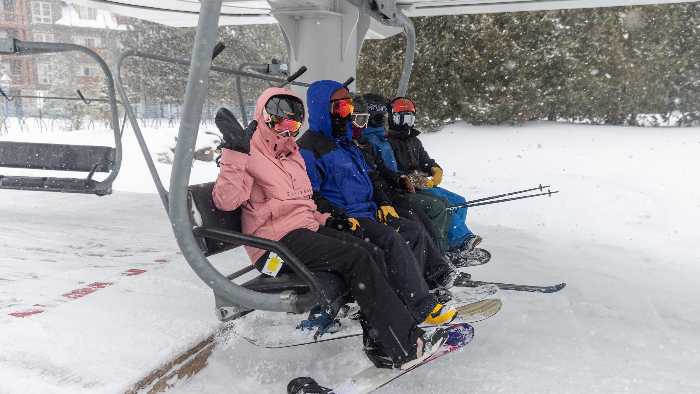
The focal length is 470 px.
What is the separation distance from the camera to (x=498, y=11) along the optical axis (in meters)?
5.44

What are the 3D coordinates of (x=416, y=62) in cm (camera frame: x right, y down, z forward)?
(159, -320, 1122)

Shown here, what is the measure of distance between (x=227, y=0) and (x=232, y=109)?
48.4 feet

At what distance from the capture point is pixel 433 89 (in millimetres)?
11242

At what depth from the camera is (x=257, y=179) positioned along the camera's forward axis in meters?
2.22

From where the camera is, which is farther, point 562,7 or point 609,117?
point 609,117

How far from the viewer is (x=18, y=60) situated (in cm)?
1938

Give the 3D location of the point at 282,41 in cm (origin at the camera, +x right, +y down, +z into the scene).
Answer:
(-288, -663, 2003)

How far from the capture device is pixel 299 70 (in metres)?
2.83

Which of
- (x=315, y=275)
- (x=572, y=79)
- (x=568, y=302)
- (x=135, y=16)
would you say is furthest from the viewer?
(x=572, y=79)

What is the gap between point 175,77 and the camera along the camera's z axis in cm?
2031

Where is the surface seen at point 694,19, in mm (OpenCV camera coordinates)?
(7621, -3916, 10391)

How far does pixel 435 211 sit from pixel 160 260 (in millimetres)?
2254

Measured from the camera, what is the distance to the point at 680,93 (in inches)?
421

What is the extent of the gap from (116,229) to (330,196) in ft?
10.6

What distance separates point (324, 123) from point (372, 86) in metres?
9.25

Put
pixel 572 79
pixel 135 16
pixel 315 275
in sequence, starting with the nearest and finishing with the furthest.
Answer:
1. pixel 315 275
2. pixel 135 16
3. pixel 572 79

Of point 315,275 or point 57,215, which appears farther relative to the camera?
point 57,215

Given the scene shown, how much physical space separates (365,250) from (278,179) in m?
0.55

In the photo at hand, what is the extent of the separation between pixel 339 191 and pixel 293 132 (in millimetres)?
519

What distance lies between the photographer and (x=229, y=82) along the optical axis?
1917cm

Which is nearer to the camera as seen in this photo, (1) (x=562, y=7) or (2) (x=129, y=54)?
(2) (x=129, y=54)

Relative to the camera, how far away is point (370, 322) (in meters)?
2.04
